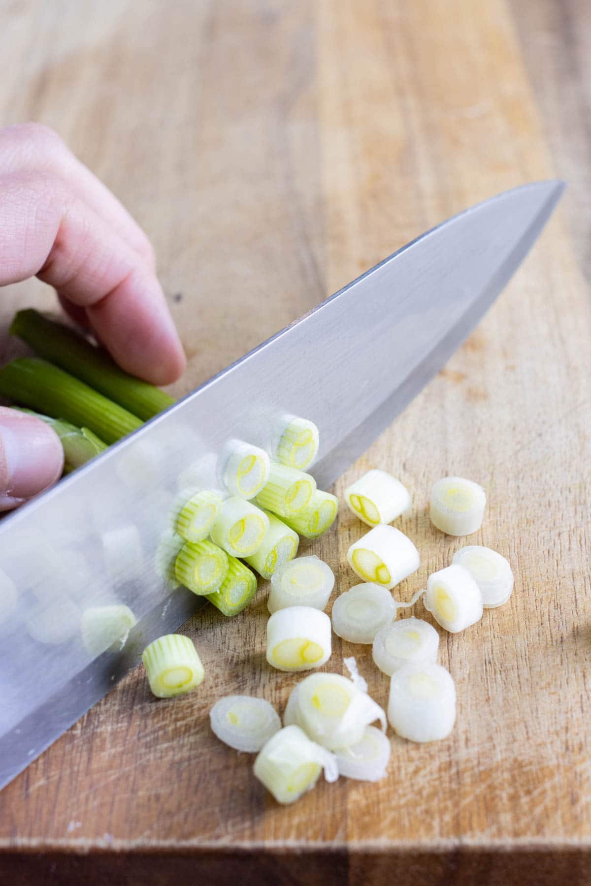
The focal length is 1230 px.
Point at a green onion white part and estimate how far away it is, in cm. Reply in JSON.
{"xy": [331, 710], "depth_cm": 23.3}
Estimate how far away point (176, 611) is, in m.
0.26
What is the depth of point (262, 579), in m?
0.27
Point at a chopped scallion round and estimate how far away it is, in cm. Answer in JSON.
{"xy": [292, 765], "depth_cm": 22.5}
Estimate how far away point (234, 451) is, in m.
0.26
